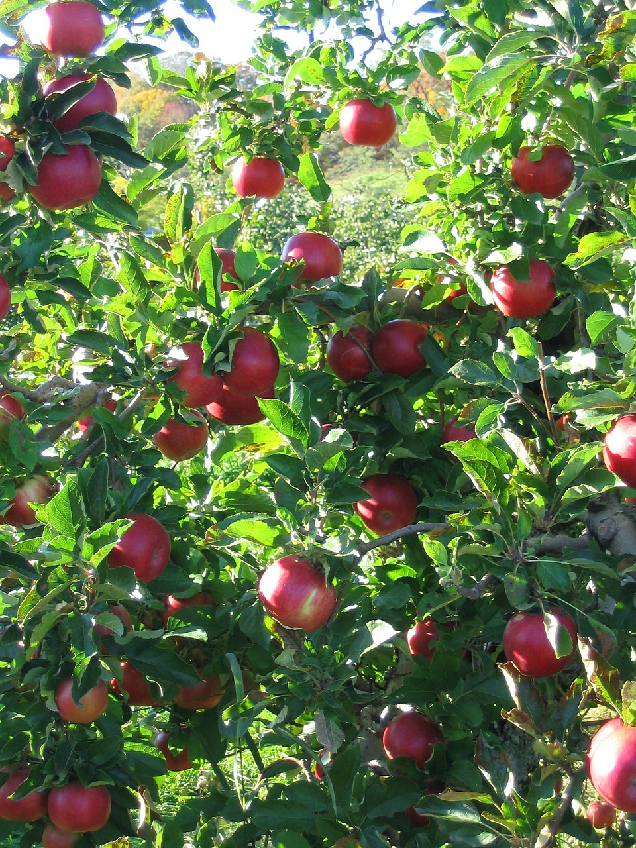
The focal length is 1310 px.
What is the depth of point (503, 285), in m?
1.500
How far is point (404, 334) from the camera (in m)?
1.573
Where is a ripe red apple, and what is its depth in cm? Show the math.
Position in the image: (297, 593)
Edge pixels: (266, 568), (327, 619)
Span in the image = √((327 − 266)² + (619 − 568)²) = 80 px
Physical span ≈ 7.7 cm
Depth = focal length × physical span / span in the image = 1310 × 7.7 / 80 = 126.1 cm
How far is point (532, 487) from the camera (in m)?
1.285
